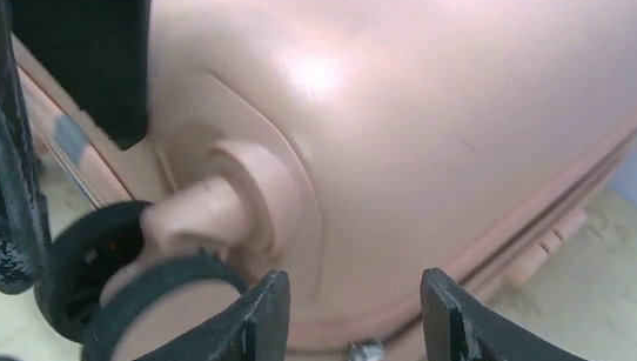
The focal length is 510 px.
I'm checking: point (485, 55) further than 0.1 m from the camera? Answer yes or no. yes
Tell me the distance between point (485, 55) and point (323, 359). 0.155 m
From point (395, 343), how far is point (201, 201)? 0.122 m
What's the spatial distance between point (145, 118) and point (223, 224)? 0.054 m
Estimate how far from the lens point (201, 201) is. 0.178 m
